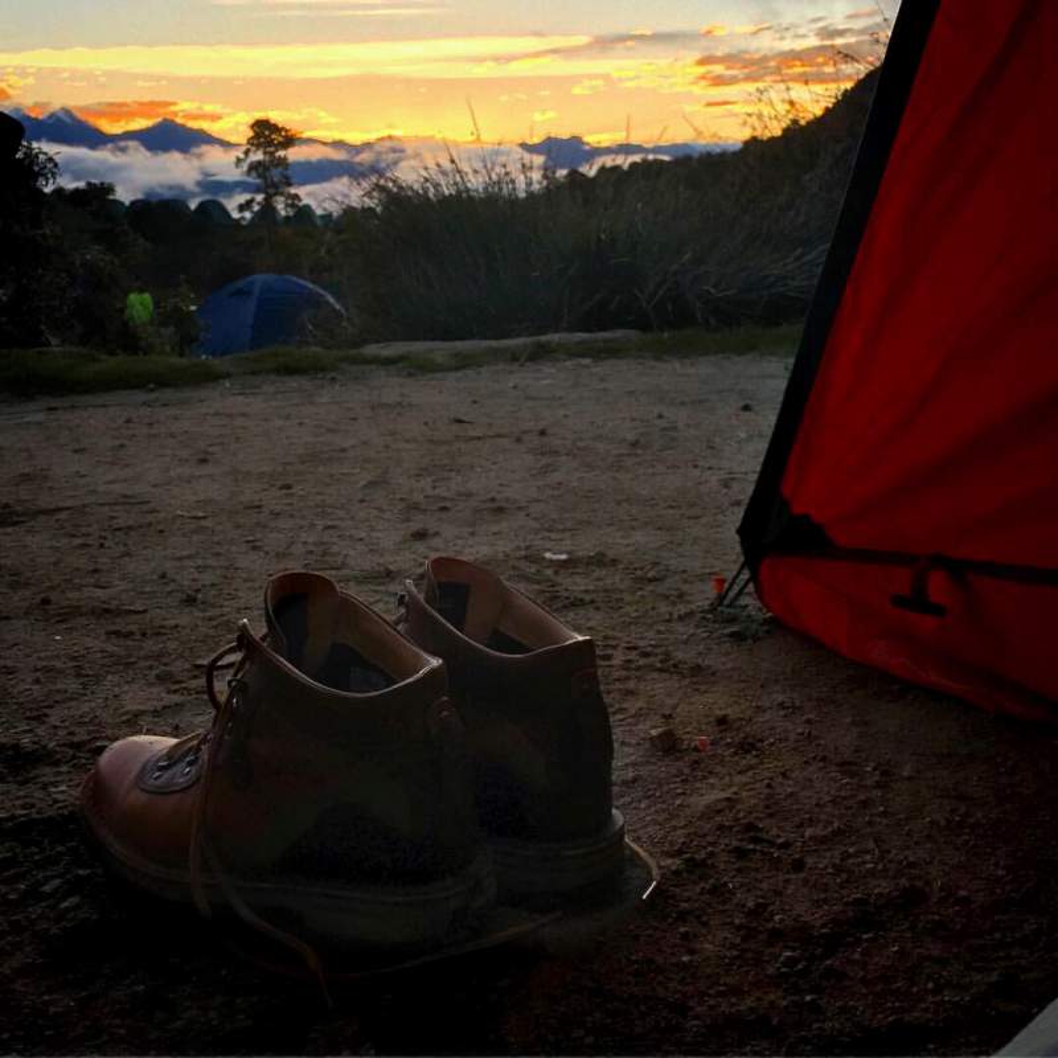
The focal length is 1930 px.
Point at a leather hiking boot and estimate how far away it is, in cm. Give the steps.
Location: (307, 787)
Endpoints: (81, 795), (470, 779)
Apparent size = √((470 − 81)² + (795 − 779)²) = 389 px
Real size ≈ 24.8 cm
Distance from the camera = focal length × real size / apparent size = 1930 × 24.8 / 389 = 123.0 cm
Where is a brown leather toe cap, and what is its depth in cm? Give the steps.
Location: (138, 810)
Endpoints: (109, 746), (167, 874)
Apparent size = √((167 − 109)² + (874 − 746)²) = 141 px
Real size ≈ 9.5 cm
Distance from the camera = focal length × real size / apparent size = 1930 × 9.5 / 141 = 130.0 cm
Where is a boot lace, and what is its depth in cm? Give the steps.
Location: (199, 829)
Endpoints: (209, 660), (328, 1004)
Apparent size = √((328 − 209)² + (1004 − 660)²) = 364 px
Real size ≈ 23.4 cm
Distance from the camera = focal length × real size / apparent size = 1930 × 23.4 / 364 = 124.1 cm
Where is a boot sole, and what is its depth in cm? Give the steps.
Location: (319, 902)
Endpoints: (105, 866), (470, 918)
Apparent size = √((470 − 105)² + (918 − 866)²) = 369 px
Real size ≈ 23.3 cm
Distance from the camera = focal length × real size / apparent size = 1930 × 23.3 / 369 = 121.9 cm
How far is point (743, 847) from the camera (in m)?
1.40
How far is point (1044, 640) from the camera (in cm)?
158.7
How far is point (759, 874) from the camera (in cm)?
135.6
